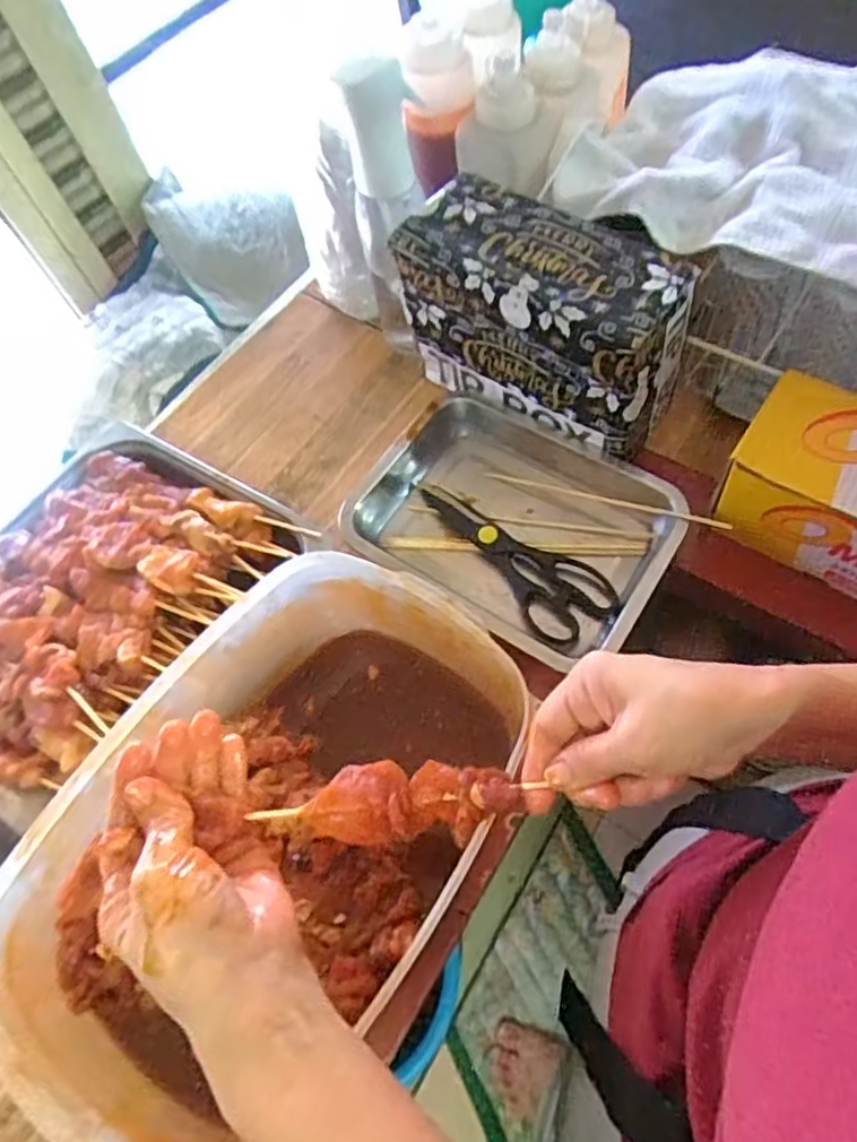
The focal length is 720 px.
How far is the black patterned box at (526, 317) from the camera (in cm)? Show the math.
Edges: (391, 245), (680, 362)
Physical size ~ 27.3 cm
Size in the image = sqrt((680 - 391)**2 + (362 - 245)**2) = 312 px
Depth = focal length * physical size / size in the image = 720 * 27.3 / 312 = 63.0 cm
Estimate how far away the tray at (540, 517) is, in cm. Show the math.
Edges: (391, 448), (651, 599)
Physical size ~ 25.9 cm
Size in the image = sqrt((651 - 391)**2 + (599 - 448)**2) = 301 px
Depth = focal length * physical size / size in the image = 720 * 25.9 / 301 = 62.0 cm
